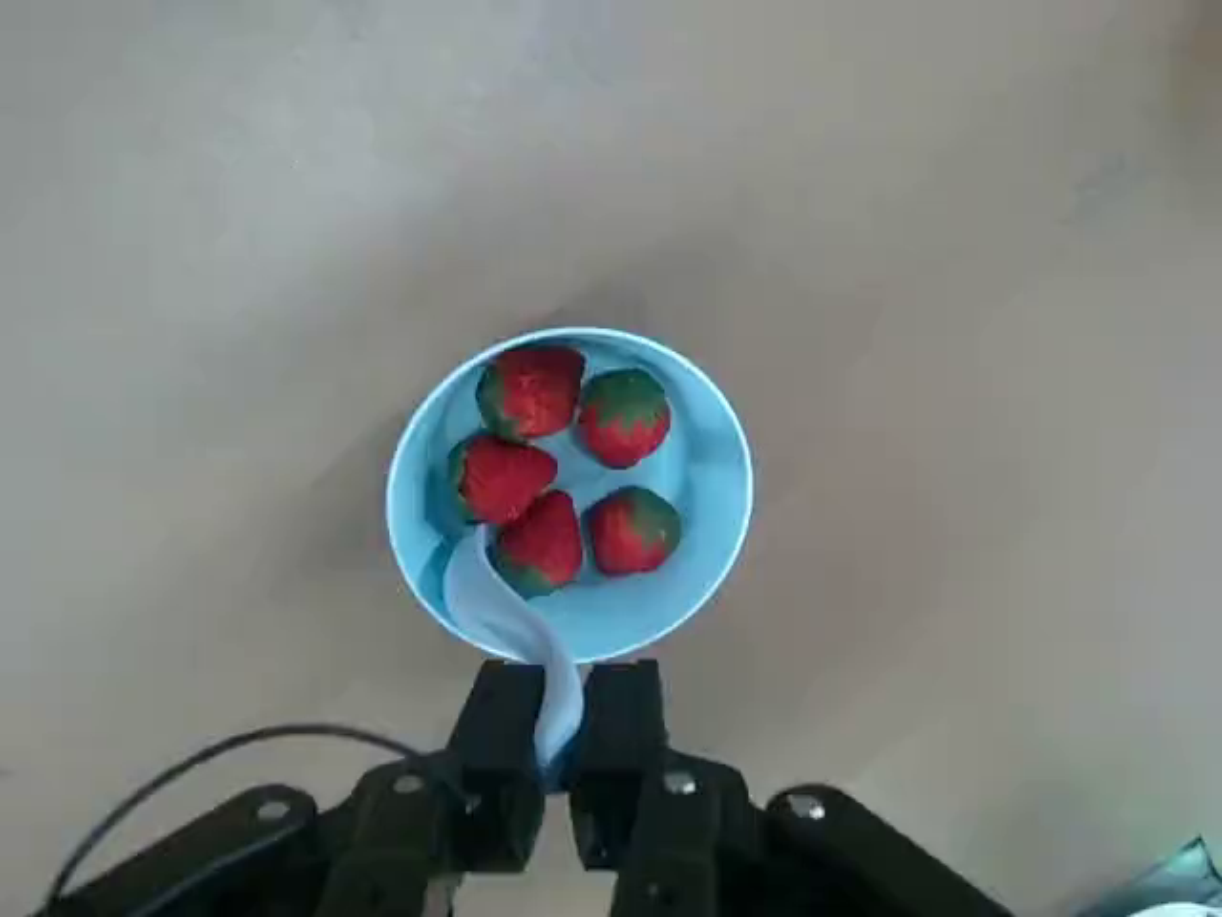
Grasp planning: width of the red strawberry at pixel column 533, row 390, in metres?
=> It's about 0.034 m across.
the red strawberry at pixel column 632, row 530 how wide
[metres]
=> Best guess: 0.033 m.
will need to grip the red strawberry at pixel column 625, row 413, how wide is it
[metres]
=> I'd say 0.030 m.
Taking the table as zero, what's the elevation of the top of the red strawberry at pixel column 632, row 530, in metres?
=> It reaches 0.032 m.
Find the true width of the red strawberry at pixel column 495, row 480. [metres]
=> The red strawberry at pixel column 495, row 480: about 0.031 m.
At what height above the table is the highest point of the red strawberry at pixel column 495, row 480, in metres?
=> It reaches 0.030 m.
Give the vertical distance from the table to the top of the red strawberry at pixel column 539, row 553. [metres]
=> It reaches 0.032 m.
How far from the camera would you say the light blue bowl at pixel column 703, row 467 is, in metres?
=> I'd estimate 0.271 m.
